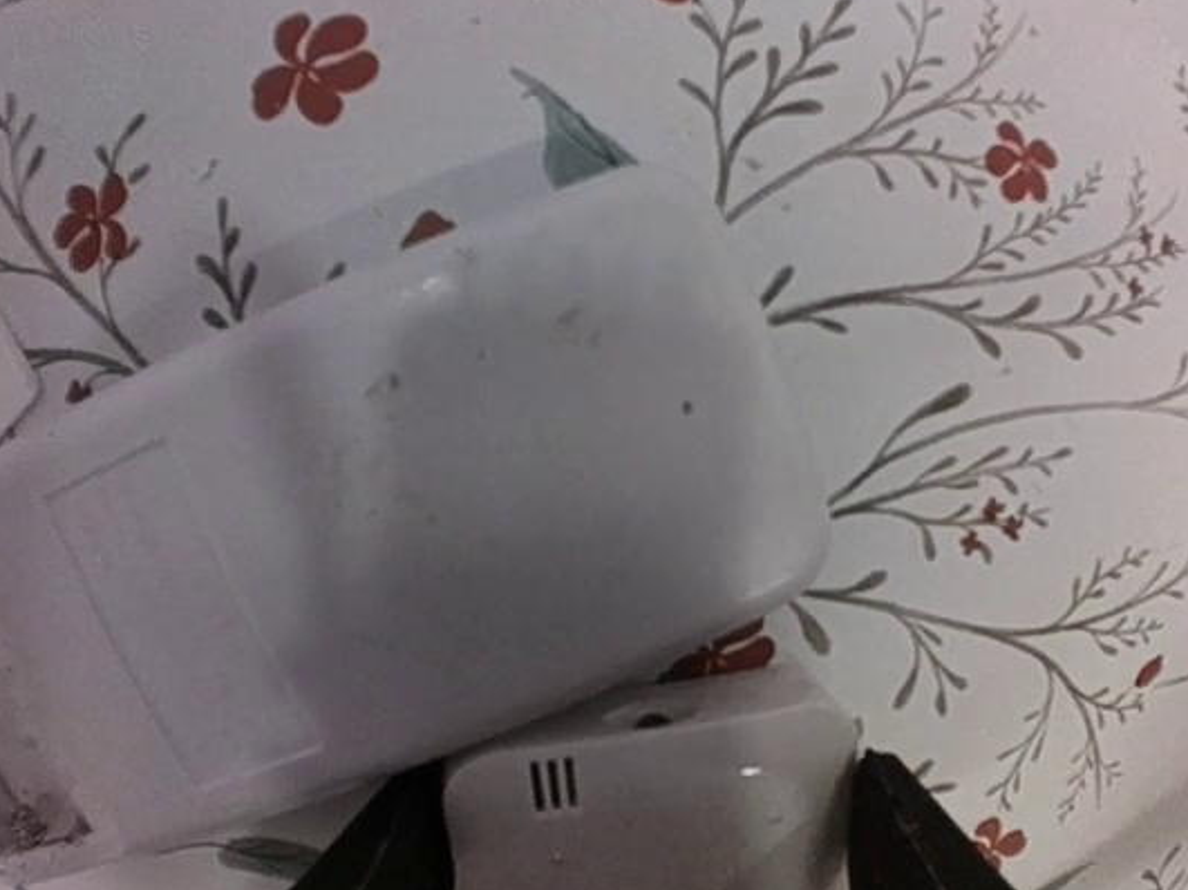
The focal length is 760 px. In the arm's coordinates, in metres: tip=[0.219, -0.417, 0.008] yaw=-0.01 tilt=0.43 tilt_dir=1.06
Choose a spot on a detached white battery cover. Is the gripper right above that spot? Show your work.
Detached white battery cover: at (435, 502)
Where the gripper would land: (651, 793)
Offset right in the picture ≈ -0.024 m
Offset up in the picture ≈ 0.043 m
Picture right, in the arm's axes = (cos(yaw), sin(yaw)) = (cos(-0.01), sin(-0.01)) = (1.000, -0.010)
Picture up, in the arm's axes = (-sin(yaw), cos(yaw)) = (0.010, 1.000)
Move = offset right × picture right + offset up × picture up = -0.024 × (1.000, -0.010) + 0.043 × (0.010, 1.000) = (-0.024, 0.043) m
New position = tip + move = (0.219, -0.417) + (-0.024, 0.043) = (0.195, -0.374) m
Length of the move = √((-0.024)² + 0.043²) = 0.049 m
Lined up (within 0.02 m)? 0.049 ≥ 0.02, so no
